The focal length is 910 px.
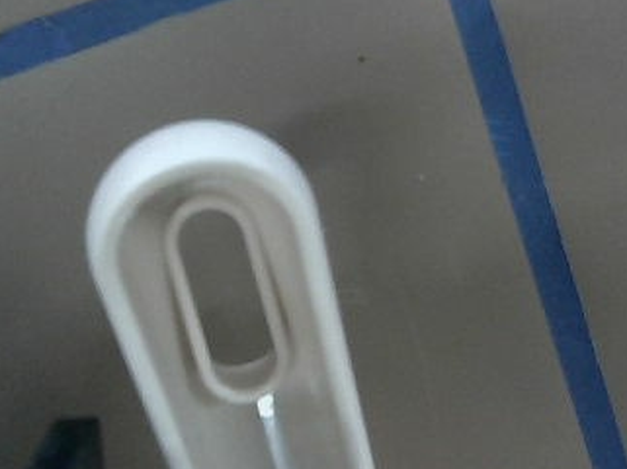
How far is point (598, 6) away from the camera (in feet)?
0.719

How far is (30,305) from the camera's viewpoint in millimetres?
218

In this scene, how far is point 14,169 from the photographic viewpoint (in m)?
0.211

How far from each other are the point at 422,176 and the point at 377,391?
56 millimetres

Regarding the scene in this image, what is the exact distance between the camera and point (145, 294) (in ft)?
0.723

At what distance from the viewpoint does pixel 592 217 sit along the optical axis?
23.1 centimetres

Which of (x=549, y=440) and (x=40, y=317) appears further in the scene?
(x=549, y=440)

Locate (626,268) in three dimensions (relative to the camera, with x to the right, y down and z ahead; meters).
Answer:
(0.080, 0.009, 0.235)

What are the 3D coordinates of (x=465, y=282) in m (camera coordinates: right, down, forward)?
(0.038, 0.012, 0.231)

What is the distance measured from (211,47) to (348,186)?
46mm

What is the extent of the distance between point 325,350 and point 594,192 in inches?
3.09

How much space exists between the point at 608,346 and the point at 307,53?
0.359 feet

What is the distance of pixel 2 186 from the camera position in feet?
0.693

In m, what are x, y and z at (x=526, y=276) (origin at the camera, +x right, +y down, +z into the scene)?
(0.054, 0.011, 0.232)

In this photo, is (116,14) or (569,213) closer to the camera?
(116,14)

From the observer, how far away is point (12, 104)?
0.207 metres

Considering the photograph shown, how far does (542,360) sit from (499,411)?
0.057 ft

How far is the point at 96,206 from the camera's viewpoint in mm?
211

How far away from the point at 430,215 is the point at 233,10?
0.069 m

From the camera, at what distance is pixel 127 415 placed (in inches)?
8.95
